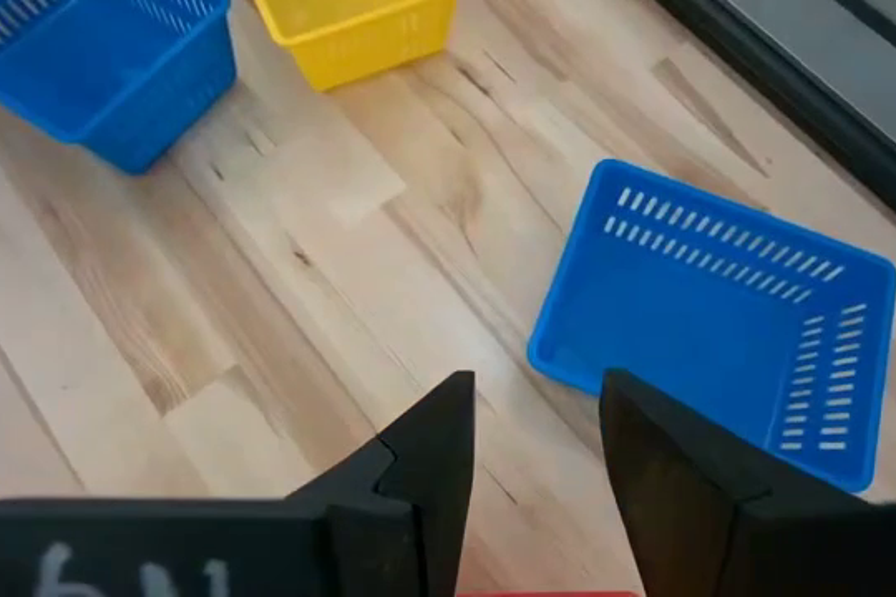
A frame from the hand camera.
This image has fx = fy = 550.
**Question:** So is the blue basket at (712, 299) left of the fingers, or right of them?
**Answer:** I'd say right.

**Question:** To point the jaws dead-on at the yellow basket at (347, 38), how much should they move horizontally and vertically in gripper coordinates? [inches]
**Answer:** It's 3.5in left and 3.4in up in the gripper's frame.

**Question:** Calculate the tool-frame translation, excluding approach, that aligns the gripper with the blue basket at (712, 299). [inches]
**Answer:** To center the blue basket at (712, 299) on the tool axis, the gripper moves 4.5in right and 1.9in down.

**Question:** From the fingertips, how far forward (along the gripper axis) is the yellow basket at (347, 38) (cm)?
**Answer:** 24.2cm more.

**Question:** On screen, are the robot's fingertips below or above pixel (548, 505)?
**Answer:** In the photo, the robot's fingertips are above pixel (548, 505).

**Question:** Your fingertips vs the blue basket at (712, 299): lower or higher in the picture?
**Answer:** The fingertips are lower in the picture.

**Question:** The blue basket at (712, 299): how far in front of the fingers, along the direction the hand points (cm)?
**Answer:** It's 18.7cm.

